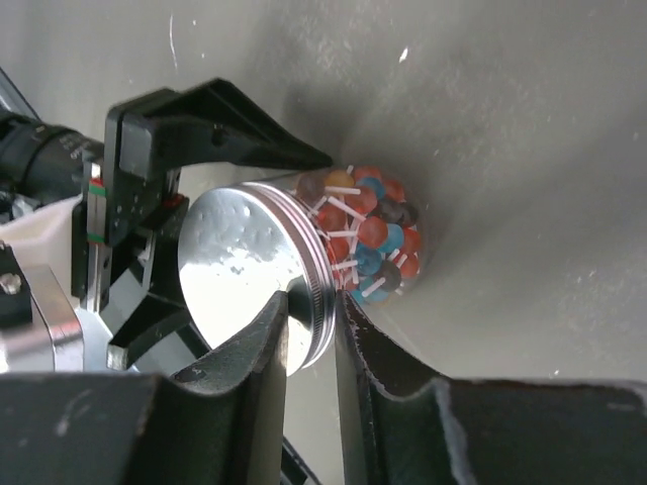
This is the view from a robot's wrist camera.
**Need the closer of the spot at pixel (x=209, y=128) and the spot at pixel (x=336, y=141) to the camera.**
The spot at pixel (x=209, y=128).

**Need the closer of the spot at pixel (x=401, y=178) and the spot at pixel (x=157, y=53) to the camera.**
The spot at pixel (x=401, y=178).

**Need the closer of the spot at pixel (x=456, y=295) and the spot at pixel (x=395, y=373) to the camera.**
The spot at pixel (x=395, y=373).

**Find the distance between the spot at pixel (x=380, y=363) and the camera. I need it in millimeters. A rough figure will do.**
83 mm.

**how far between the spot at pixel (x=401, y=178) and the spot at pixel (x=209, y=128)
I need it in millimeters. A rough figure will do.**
105 mm.

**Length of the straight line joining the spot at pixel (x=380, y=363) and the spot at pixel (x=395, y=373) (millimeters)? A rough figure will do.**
7 mm.

